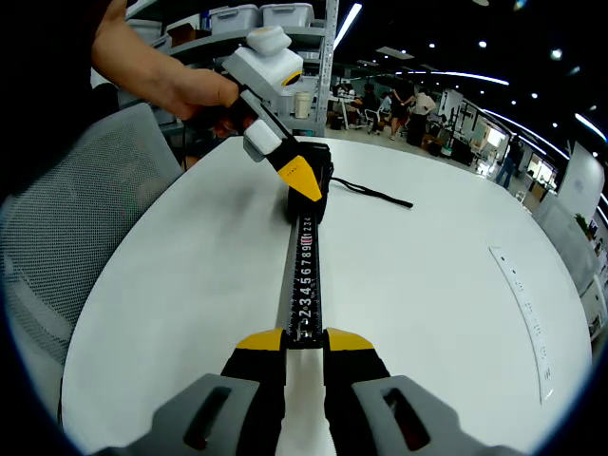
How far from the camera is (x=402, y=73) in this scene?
3.93 meters

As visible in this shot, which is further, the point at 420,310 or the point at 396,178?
the point at 396,178

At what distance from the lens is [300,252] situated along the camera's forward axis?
174 millimetres

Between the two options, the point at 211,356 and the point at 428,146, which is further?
the point at 428,146

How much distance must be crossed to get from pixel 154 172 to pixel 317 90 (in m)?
0.99

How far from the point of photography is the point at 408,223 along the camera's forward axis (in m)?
0.27

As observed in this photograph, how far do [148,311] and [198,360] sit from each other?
7.6 cm

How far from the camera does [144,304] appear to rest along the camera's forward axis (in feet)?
0.48

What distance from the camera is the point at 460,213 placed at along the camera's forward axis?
1.047 ft

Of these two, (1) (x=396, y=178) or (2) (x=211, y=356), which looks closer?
(2) (x=211, y=356)

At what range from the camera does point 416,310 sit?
17.0cm

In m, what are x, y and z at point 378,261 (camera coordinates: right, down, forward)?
(0.082, 0.032, 0.216)

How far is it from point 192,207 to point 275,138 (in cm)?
17.4

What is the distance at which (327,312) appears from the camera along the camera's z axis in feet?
0.55

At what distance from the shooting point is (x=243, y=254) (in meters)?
0.21

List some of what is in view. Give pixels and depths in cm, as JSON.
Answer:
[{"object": "blade", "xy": [306, 275], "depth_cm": 15.3}]

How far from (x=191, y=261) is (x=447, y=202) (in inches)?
18.12

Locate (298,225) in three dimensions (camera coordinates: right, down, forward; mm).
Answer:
(-7, -9, 210)
